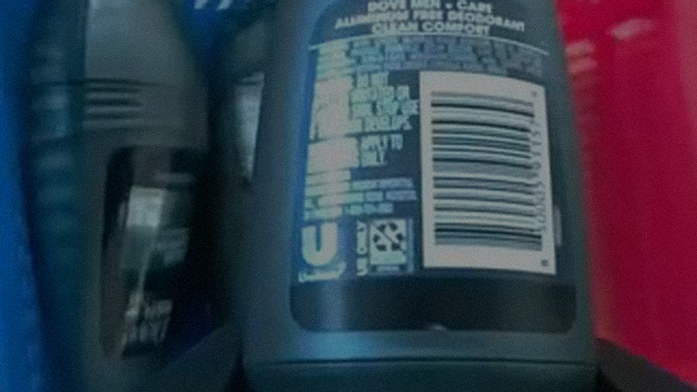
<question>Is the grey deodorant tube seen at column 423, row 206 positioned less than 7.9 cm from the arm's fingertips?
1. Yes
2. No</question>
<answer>1.</answer>
